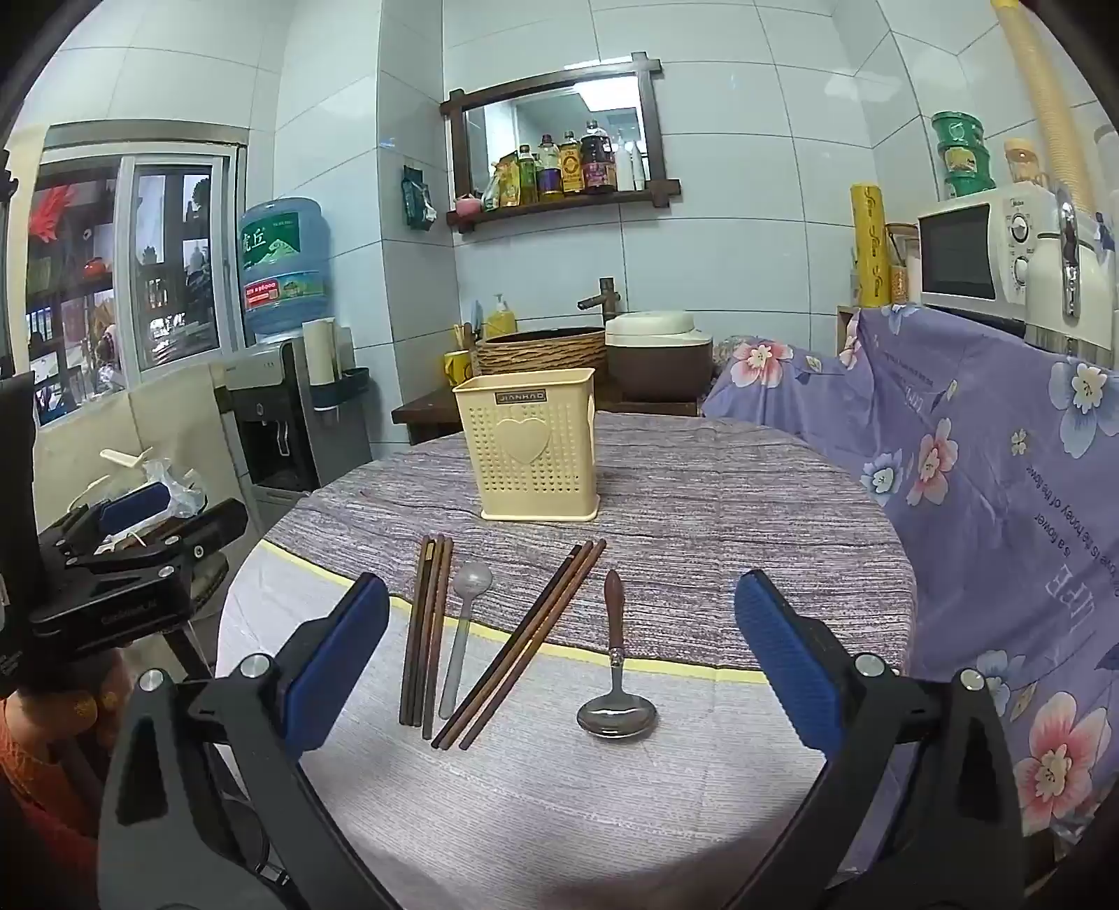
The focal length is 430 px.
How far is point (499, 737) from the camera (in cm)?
21.8
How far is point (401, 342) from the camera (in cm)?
115.9
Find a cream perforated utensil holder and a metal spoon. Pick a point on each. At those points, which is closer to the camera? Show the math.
Cream perforated utensil holder: pixel (526, 425), depth ≈ 43.6 cm
Metal spoon: pixel (615, 715), depth ≈ 20.5 cm
Comparison: 20.5 < 43.6
Closer to the camera: metal spoon
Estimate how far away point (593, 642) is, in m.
0.29
